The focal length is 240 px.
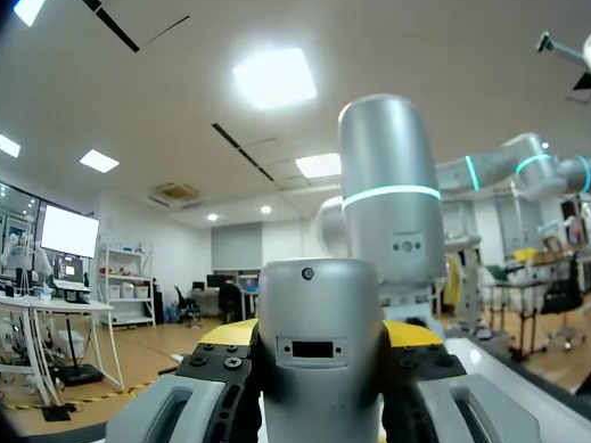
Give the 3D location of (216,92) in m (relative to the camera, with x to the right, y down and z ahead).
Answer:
(-0.774, -1.196, 1.963)

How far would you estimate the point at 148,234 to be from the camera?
4.543 m

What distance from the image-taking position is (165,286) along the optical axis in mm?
4703

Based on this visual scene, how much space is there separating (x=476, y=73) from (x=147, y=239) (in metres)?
6.012

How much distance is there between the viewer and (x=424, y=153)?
19.6 centimetres

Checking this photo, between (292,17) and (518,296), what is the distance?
445.5 cm

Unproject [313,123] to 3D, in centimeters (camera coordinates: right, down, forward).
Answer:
(18.4, -109.2, 253.7)

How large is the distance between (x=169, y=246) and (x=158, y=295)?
1.149 metres

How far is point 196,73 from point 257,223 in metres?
4.168

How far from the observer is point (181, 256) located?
5.289 metres

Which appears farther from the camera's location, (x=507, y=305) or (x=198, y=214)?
(x=198, y=214)

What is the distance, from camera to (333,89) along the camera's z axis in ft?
6.587

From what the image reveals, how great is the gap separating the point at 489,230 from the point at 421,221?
5.433 metres

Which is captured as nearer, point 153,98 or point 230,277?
point 153,98

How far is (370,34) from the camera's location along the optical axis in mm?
1357

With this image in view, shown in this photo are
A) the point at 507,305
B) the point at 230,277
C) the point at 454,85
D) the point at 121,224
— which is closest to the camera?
the point at 454,85

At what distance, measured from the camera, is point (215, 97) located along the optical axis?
2.018 metres

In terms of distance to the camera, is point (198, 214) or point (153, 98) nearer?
point (153, 98)

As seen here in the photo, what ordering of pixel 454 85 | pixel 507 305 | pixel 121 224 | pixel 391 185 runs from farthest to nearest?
1. pixel 121 224
2. pixel 507 305
3. pixel 454 85
4. pixel 391 185

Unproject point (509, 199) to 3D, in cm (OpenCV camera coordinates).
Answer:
(433.1, -44.2, 348.2)

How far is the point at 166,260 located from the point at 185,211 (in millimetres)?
1194

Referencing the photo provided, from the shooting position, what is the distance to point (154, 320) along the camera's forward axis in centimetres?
397.3

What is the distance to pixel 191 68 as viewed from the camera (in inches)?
63.86
